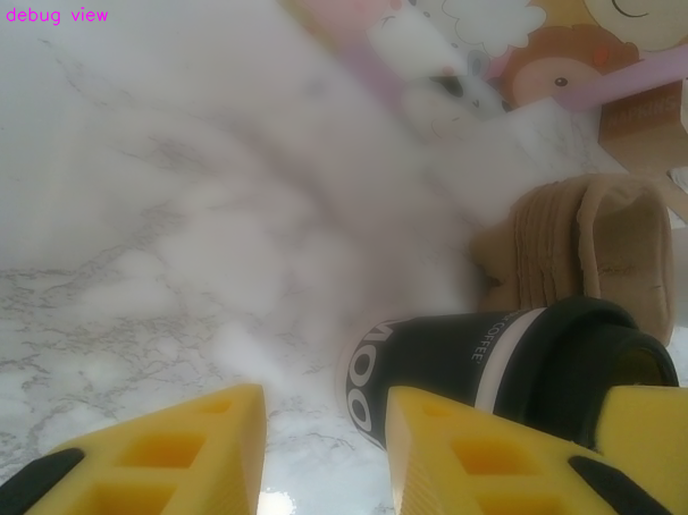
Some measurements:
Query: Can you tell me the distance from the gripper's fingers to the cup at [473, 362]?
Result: around 7.1 cm
